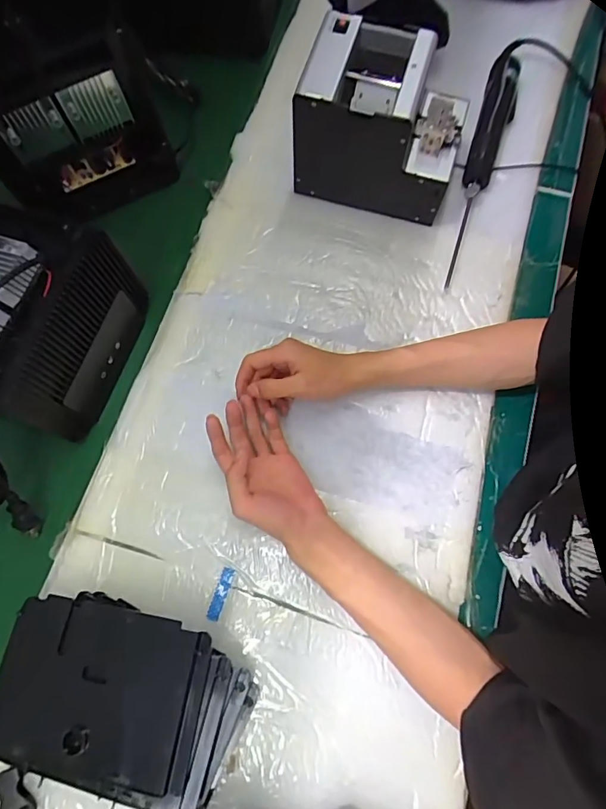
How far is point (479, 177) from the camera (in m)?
0.584
